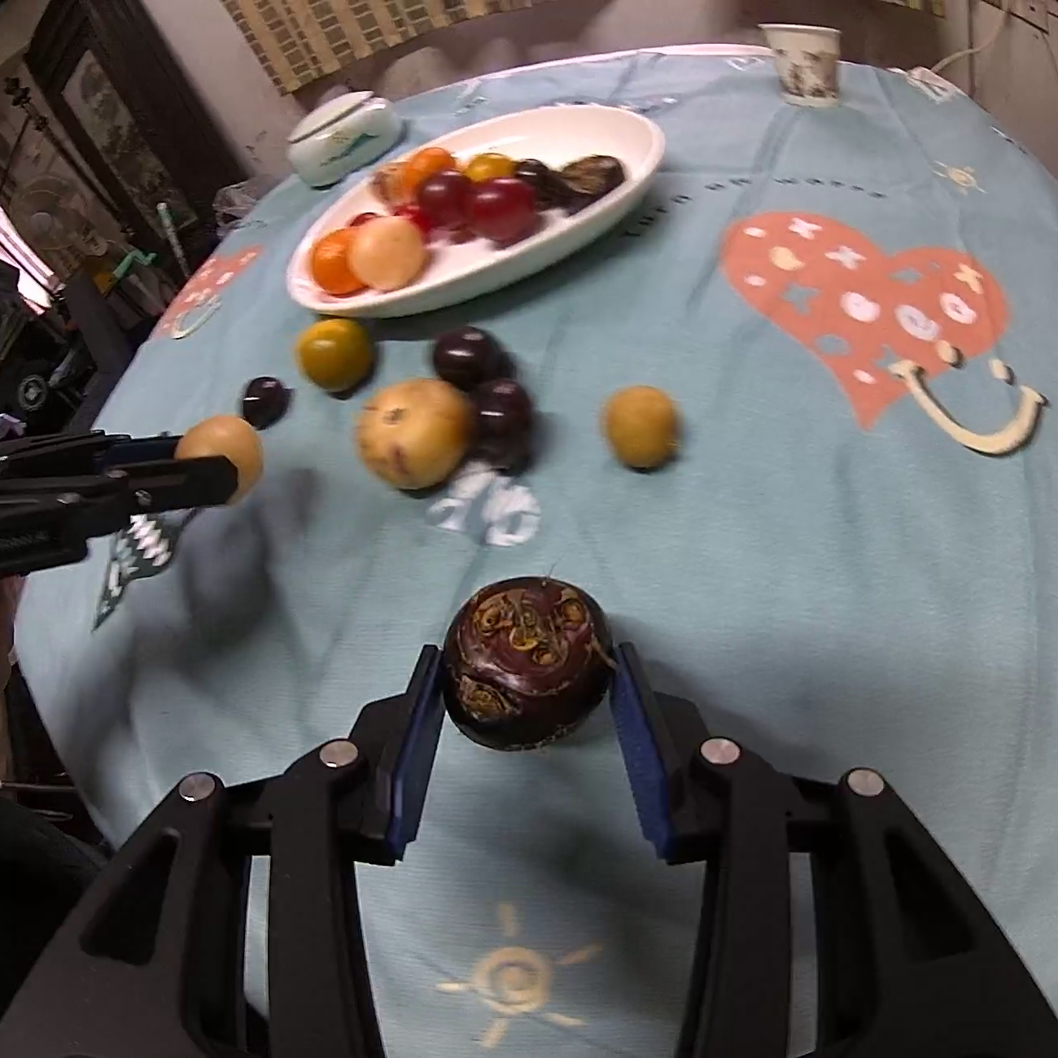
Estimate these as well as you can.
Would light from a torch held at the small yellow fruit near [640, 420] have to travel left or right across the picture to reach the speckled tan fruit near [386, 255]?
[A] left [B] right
[A]
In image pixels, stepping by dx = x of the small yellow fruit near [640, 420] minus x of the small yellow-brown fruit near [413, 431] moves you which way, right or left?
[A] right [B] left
[A]
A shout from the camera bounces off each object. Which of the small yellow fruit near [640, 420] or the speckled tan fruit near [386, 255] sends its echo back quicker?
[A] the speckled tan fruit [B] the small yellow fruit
[B]
